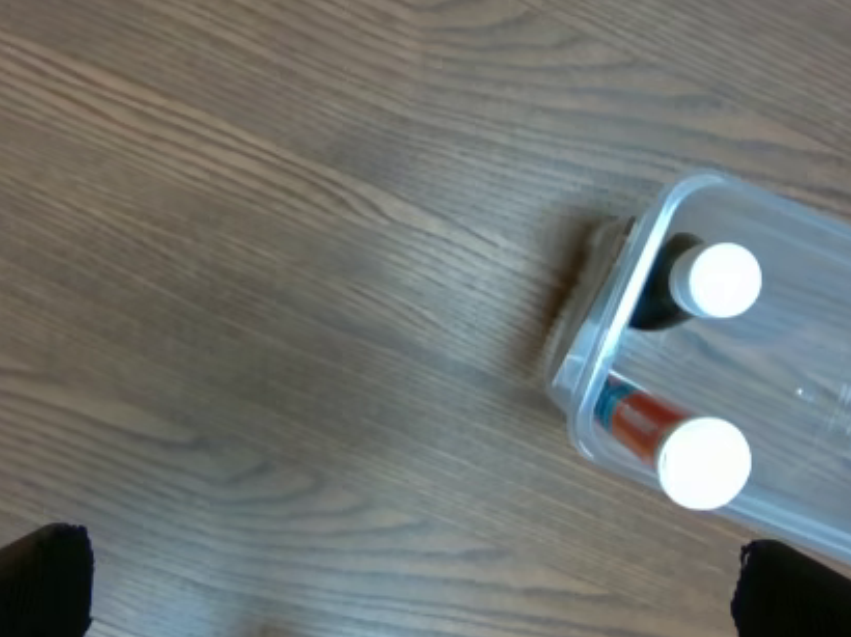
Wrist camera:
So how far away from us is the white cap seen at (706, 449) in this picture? 24.1 centimetres
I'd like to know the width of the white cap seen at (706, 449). 3.3 centimetres
